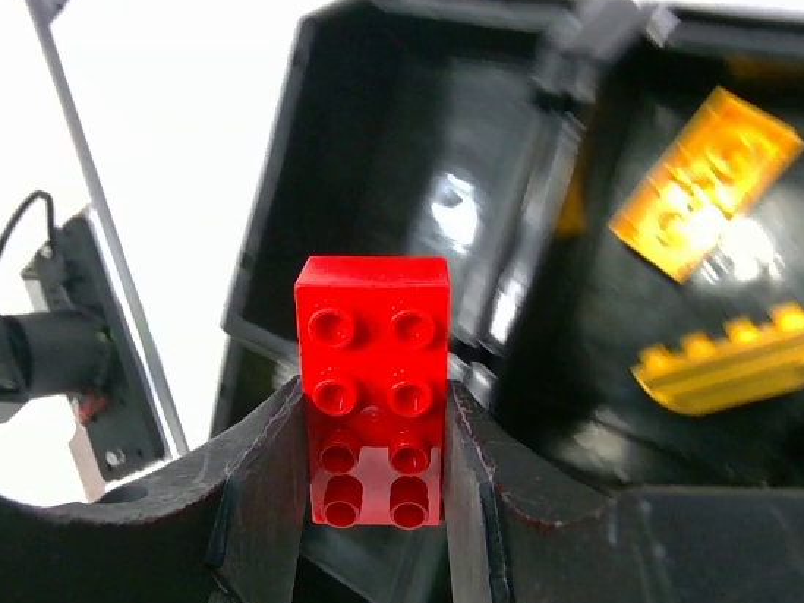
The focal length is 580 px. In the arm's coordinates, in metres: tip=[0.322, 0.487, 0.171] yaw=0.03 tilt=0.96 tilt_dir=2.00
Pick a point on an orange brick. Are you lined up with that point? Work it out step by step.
Orange brick: at (706, 182)
Spot straight below the gripper: (377, 388)
Gap right in the picture ≈ 0.073 m
Gap up in the picture ≈ 0.070 m
Picture right, in the arm's axes = (cos(yaw), sin(yaw)) = (cos(0.03), sin(0.03)) = (1.000, 0.030)
Picture up, in the arm's axes = (-sin(yaw), cos(yaw)) = (-0.030, 1.000)
Move = gap right · picture right + gap up · picture up = 0.073 · (1.000, 0.030) + 0.070 · (-0.030, 1.000) = (0.071, 0.072) m
Target = tip + move = (0.322, 0.487) + (0.071, 0.072) = (0.393, 0.559) m
Distance to move = √(0.071² + 0.072²) = 0.101 m
Lined up (within 0.02 m)? 0.101 ≥ 0.02, so no
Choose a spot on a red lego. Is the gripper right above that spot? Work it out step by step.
Red lego: at (372, 321)
Spot straight below the gripper: (377, 388)
Gap right in the picture ≈ 0.013 m
Gap up in the picture ≈ 0.018 m
Picture right, in the arm's axes = (cos(yaw), sin(yaw)) = (cos(0.03), sin(0.03)) = (1.000, 0.030)
Picture up, in the arm's axes = (-sin(yaw), cos(yaw)) = (-0.030, 1.000)
Move = gap right · picture right + gap up · picture up = 0.013 · (1.000, 0.030) + 0.018 · (-0.030, 1.000) = (0.012, 0.018) m
Target = tip + move = (0.322, 0.487) + (0.012, 0.018) = (0.334, 0.505) m
Distance to move = √(0.012² + 0.018²) = 0.022 m
Lined up (within 0.02 m)? 0.022 ≥ 0.02, so no
